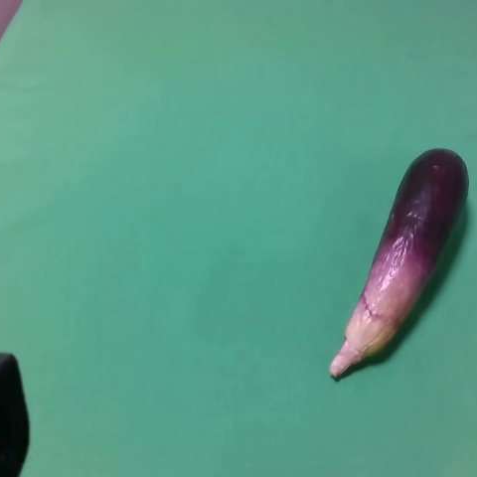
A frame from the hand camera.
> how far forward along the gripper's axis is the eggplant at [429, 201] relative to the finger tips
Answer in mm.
246 mm
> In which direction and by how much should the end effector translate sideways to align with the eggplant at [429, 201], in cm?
10.7 cm right
